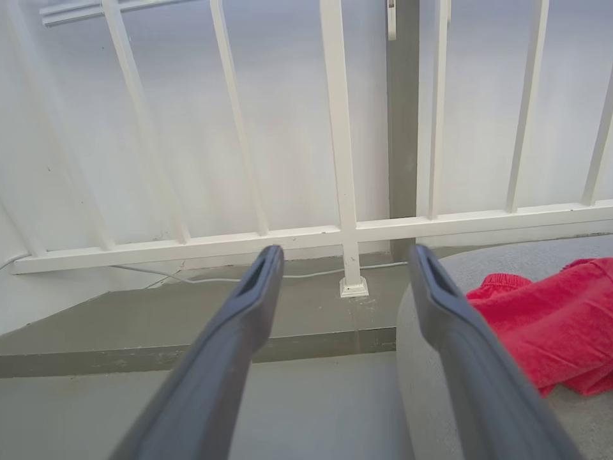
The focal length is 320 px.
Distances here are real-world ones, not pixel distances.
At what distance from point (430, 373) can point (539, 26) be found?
0.66 m

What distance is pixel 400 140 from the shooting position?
32.50 inches

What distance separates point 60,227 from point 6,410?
0.44m

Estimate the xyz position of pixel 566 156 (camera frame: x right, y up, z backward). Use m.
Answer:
(0.783, 0.222, -0.855)

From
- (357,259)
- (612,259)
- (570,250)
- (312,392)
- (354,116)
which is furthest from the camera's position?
(354,116)

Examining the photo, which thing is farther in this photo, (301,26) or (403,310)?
(301,26)

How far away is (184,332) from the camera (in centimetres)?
76.8

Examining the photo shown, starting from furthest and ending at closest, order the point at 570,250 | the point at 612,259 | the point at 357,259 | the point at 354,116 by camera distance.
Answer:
the point at 354,116 > the point at 357,259 > the point at 570,250 > the point at 612,259

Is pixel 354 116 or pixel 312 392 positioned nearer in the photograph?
pixel 312 392

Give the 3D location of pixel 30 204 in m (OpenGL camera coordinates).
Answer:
(-0.682, 0.064, -0.812)

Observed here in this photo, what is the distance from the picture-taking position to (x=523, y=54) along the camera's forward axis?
2.404ft

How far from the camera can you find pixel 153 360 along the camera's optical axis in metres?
0.75

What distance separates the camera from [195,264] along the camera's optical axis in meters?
1.05

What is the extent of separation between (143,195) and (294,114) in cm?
52.6

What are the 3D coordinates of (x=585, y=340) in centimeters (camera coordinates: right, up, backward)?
(18.8, -7.5, -19.0)

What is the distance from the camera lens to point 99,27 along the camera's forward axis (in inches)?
31.58

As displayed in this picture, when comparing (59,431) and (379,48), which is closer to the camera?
(59,431)

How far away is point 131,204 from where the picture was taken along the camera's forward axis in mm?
1013

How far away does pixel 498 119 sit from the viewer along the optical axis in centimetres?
81.3

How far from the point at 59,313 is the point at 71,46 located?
0.71 meters

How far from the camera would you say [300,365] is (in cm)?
70.9

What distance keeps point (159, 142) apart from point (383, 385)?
856mm

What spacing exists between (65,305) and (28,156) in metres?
0.41
